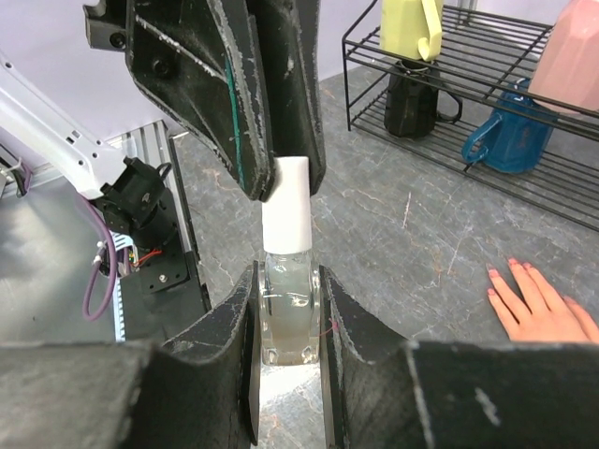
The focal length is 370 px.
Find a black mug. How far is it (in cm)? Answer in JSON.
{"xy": [413, 114], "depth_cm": 56.8}
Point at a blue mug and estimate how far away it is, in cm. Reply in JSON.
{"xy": [512, 139], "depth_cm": 49.0}
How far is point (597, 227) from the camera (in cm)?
47.0
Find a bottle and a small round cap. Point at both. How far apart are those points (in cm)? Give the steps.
Bottle: pixel (290, 278), depth ≈ 12.0 cm
Small round cap: pixel (285, 210), depth ≈ 11.6 cm
Difference in the image plane ≈ 2.2 cm
Depth difference = 12.0 - 11.6 = 0.4 cm
Total distance = √(difference in the image plane² + depth difference²) = √(2.2² + 0.4²) = 2.2 cm
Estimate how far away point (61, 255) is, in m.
0.61
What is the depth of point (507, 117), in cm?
47.3
